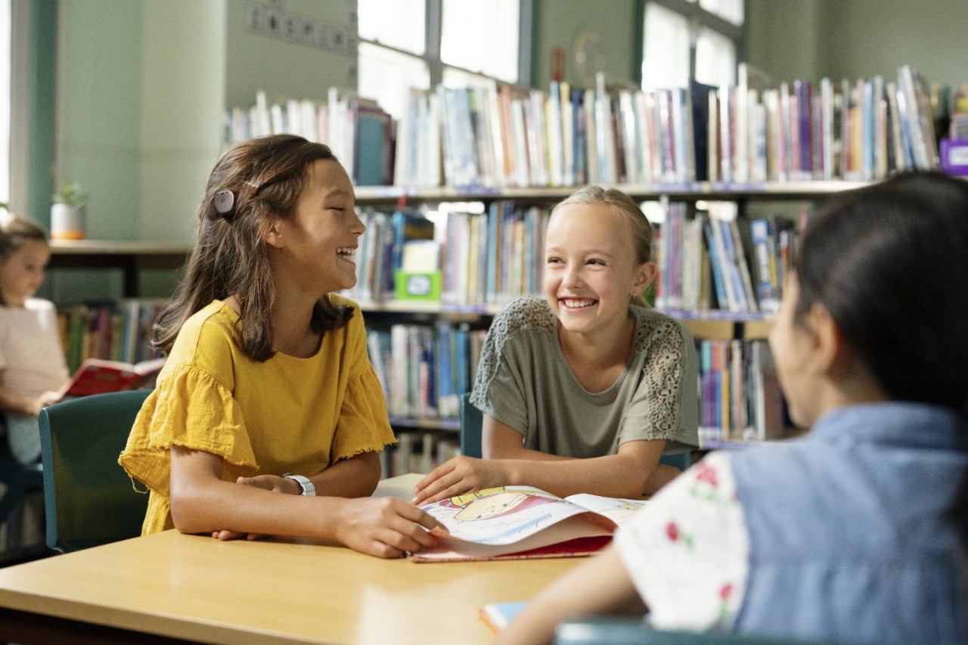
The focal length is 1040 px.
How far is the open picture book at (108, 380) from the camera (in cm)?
315.6
